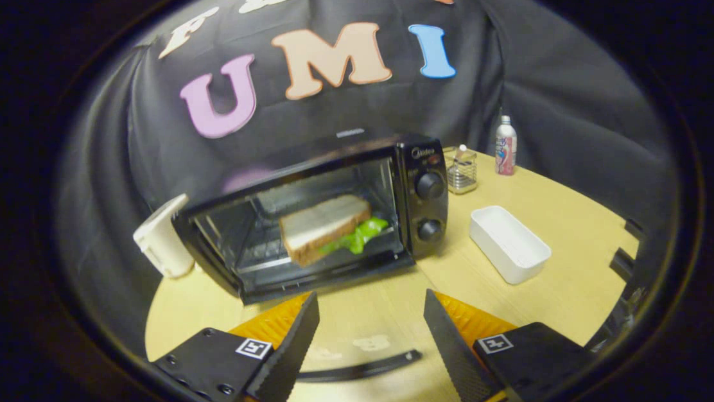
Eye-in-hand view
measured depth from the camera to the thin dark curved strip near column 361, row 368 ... 0.146m
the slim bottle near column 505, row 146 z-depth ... 0.456m
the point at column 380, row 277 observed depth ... 0.265m
